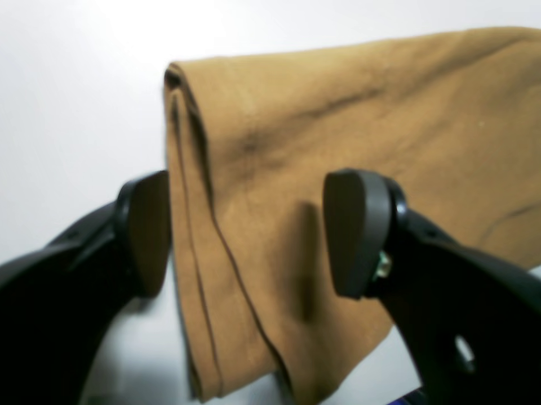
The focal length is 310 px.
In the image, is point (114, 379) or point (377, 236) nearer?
point (377, 236)

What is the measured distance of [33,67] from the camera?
0.088 m

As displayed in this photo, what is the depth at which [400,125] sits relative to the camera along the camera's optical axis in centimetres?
13.8

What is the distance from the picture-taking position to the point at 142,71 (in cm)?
10.1

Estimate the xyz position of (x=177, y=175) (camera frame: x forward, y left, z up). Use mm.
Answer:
(112, 35, 10)

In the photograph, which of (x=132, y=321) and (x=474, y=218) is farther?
(x=474, y=218)

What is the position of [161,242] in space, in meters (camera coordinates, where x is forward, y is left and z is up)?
(0.095, 0.034, -0.013)

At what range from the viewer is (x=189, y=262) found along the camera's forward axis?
11.9 centimetres

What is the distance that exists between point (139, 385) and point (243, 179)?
0.096 m

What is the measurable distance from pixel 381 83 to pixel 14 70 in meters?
0.133

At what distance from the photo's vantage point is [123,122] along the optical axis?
101 millimetres

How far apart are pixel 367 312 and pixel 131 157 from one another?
0.451ft

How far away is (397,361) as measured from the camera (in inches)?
7.27

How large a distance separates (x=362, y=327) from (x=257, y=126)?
120mm

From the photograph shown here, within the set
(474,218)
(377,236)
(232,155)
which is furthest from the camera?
(474,218)

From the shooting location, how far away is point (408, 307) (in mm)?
82

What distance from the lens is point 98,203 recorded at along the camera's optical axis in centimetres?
10.4

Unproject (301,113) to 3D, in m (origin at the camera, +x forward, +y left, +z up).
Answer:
(0.119, -0.012, 0.034)

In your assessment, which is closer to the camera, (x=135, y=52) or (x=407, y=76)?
(x=135, y=52)

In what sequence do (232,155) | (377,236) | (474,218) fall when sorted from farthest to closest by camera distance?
(474,218) > (232,155) > (377,236)

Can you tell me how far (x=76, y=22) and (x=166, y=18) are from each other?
0.090ft

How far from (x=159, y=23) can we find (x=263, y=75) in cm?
3.8

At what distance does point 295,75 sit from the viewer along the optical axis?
117 mm
